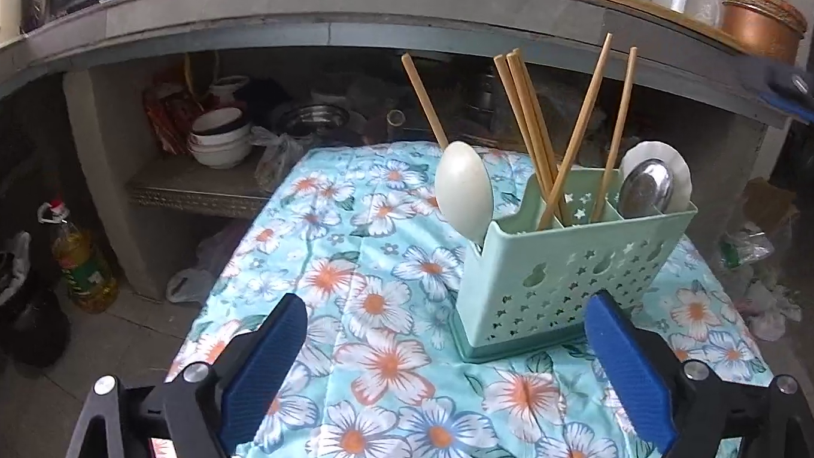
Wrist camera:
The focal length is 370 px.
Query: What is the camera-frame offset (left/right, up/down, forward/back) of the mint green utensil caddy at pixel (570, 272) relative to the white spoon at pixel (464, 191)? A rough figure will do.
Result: 8cm to the right, 6cm down, 3cm forward
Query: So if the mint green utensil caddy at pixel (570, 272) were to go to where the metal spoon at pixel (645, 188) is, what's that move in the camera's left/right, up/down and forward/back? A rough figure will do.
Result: 7cm to the right, 6cm up, 1cm forward
